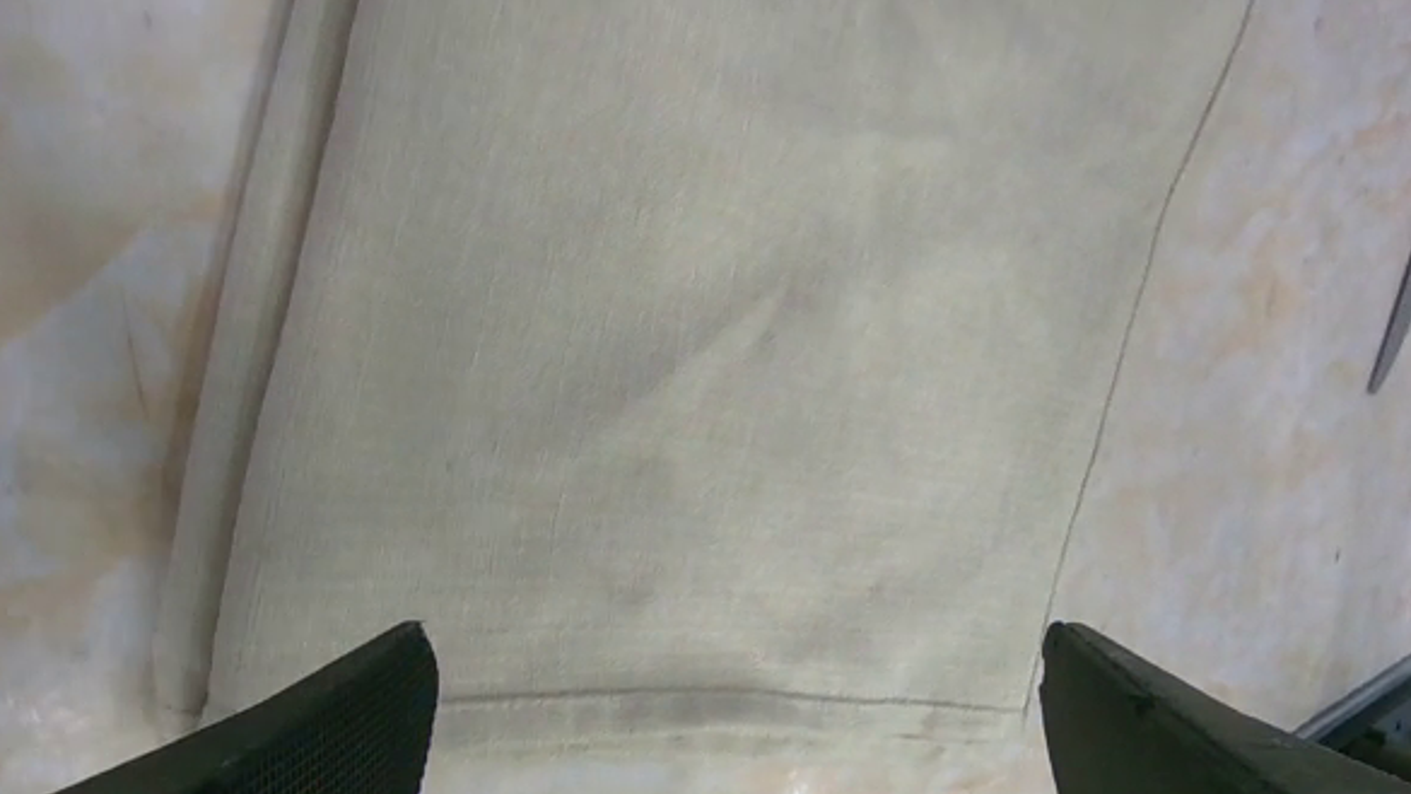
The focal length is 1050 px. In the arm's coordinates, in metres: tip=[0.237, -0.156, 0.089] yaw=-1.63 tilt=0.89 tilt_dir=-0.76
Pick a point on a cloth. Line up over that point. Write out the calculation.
Cloth: at (746, 179)
Spot straight below the gripper: (493, 540)
Offset right in the image ≈ 0.062 m
Offset up in the image ≈ 0.072 m
Image right, in the arm's axes = (cos(yaw), sin(yaw)) = (cos(-1.63), sin(-1.63)) = (-0.059, -0.998)
Image up, in the arm's axes = (-sin(yaw), cos(yaw)) = (0.998, -0.059)
Move = offset right · image right + offset up · image up = 0.062 · (-0.059, -0.998) + 0.072 · (0.998, -0.059) = (0.068, -0.066) m
New position = tip + move = (0.237, -0.156) + (0.068, -0.066) = (0.305, -0.222) m
Distance to move = √(0.068² + (-0.066)²) = 0.095 m
Already lined up (within 0.02 m)? 0.095 ≥ 0.02, so no
